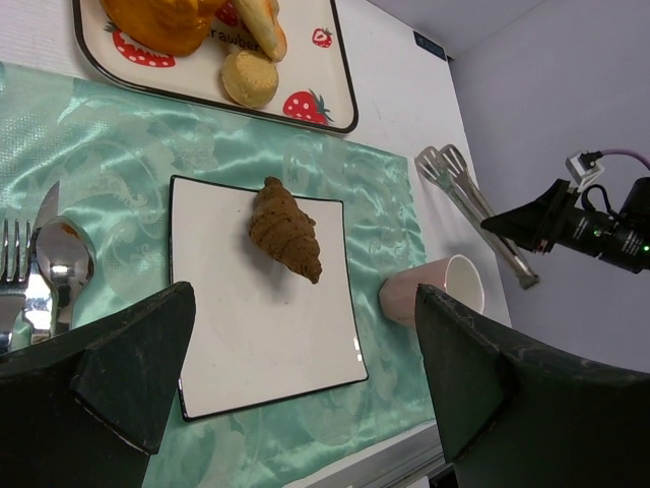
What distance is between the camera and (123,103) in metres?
0.363

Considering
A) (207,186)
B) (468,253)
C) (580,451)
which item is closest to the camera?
(580,451)

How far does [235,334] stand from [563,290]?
2.134ft

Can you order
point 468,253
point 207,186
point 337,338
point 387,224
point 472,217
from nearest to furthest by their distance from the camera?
point 207,186
point 337,338
point 387,224
point 472,217
point 468,253

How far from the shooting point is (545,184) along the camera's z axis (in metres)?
0.765

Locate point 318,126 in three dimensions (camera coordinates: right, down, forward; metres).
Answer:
(0.001, -0.156, 0.513)

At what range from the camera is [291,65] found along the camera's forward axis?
0.527m

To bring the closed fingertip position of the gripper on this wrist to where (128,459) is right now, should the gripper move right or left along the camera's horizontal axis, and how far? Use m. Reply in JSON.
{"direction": "left", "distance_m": 0.041}

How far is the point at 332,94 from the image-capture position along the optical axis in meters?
0.565

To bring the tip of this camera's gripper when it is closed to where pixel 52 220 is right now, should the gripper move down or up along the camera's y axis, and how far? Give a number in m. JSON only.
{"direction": "up", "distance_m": 0.038}

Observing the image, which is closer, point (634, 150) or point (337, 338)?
point (337, 338)

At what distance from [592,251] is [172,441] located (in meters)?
0.549

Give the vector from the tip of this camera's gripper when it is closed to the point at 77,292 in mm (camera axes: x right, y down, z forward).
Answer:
(-180, 18, 157)

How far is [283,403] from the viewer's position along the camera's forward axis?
0.401 meters

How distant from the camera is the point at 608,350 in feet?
2.255

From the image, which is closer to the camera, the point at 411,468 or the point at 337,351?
the point at 337,351

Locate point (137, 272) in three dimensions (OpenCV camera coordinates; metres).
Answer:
(-0.154, 0.022, 0.341)

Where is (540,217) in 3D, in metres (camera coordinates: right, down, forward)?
(0.311, -0.043, 0.550)

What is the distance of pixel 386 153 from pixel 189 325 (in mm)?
519

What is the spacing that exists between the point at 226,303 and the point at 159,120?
0.188m

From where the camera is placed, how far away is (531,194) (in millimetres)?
786

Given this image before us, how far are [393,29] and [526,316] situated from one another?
60.9 cm

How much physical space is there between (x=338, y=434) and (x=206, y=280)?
224 mm

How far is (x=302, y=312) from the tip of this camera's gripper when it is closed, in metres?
0.288

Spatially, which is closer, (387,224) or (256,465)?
(256,465)

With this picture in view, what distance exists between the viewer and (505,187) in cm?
82.3

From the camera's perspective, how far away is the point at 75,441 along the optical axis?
0.075 meters
